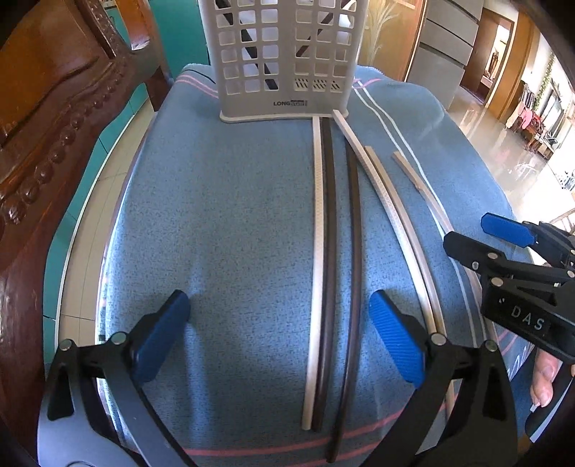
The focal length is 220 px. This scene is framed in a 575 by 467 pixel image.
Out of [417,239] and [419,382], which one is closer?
[419,382]

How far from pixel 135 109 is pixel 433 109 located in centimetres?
138.1

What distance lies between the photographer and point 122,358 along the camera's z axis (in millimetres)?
51

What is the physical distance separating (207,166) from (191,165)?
13 millimetres

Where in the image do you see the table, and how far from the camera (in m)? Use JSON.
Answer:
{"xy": [223, 215], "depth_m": 0.137}

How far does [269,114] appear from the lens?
0.196 m

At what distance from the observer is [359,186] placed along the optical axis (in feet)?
0.499

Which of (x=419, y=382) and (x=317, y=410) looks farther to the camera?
(x=317, y=410)

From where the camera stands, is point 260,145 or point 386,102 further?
point 386,102

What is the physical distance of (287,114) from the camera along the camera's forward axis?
0.197 m

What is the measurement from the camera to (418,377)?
51mm

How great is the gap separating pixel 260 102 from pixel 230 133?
0.139 ft

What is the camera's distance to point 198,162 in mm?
162

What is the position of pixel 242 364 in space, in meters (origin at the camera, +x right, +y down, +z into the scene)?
(-0.018, 0.065, 0.093)

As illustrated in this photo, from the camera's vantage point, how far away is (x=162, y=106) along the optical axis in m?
0.169

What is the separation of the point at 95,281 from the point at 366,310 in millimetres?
761

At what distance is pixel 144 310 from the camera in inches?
3.70

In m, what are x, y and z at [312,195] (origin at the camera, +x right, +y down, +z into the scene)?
(0.023, -0.024, 0.147)
